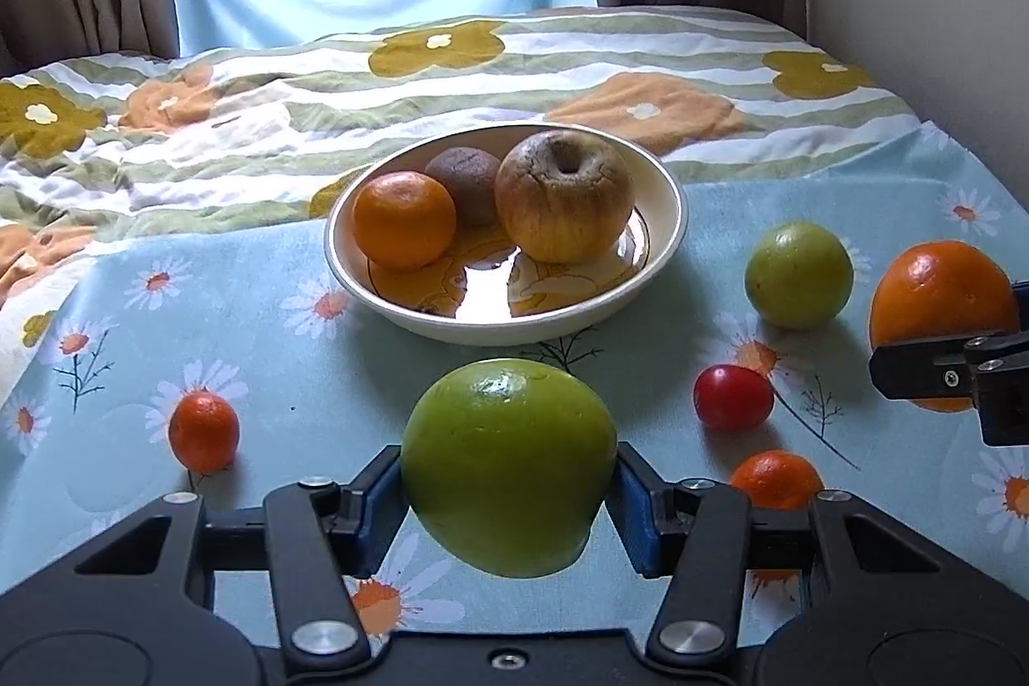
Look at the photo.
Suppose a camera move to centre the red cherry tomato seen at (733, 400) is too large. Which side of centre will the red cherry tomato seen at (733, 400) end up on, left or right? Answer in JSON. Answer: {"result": "left"}
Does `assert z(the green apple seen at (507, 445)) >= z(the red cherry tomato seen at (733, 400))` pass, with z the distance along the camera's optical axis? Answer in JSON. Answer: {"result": "no"}
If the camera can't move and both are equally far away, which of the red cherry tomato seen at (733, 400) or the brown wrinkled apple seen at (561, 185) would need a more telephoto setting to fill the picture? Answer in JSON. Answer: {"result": "the red cherry tomato"}
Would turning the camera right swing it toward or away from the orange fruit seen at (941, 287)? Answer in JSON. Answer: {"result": "toward"}
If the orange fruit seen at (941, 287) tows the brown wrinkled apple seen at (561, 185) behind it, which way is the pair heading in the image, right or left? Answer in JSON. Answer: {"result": "right"}
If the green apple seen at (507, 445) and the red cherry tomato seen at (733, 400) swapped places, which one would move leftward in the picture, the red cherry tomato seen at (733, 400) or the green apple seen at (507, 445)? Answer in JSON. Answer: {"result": "the red cherry tomato"}
